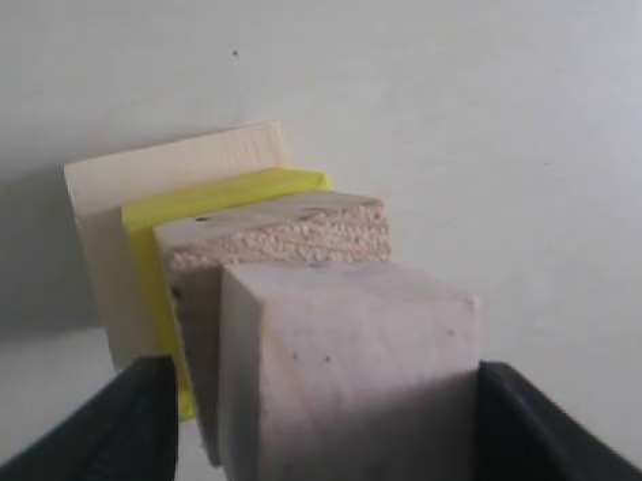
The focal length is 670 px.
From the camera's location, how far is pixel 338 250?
148 mm

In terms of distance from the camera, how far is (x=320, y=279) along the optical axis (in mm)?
124

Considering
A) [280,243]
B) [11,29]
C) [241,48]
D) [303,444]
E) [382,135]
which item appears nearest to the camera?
[303,444]

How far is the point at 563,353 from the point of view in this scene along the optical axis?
39.5 cm

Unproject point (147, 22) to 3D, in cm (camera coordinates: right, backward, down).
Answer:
(-7.9, -30.6, -10.0)

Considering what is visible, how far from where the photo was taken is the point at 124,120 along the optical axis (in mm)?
308

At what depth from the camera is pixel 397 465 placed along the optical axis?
0.367 ft

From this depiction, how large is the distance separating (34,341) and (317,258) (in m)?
0.21

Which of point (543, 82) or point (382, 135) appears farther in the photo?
point (543, 82)

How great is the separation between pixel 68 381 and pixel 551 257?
265 millimetres

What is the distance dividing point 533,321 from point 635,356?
0.08 m

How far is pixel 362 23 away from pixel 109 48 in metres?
0.12

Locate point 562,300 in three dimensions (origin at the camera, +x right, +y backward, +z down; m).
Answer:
(0.140, -0.391, 0.035)

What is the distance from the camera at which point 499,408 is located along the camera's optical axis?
0.339 feet

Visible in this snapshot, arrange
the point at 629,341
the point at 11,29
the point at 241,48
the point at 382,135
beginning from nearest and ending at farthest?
1. the point at 11,29
2. the point at 241,48
3. the point at 382,135
4. the point at 629,341

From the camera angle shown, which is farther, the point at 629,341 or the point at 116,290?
the point at 629,341

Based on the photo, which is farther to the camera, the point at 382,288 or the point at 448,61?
the point at 448,61

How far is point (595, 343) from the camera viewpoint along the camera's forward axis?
15.79 inches

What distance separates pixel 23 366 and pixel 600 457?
283 millimetres

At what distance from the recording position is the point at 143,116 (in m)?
0.31

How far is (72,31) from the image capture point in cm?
29.8

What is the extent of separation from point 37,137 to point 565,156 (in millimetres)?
275

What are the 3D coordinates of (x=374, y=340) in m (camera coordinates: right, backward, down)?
(0.009, -0.109, 0.016)
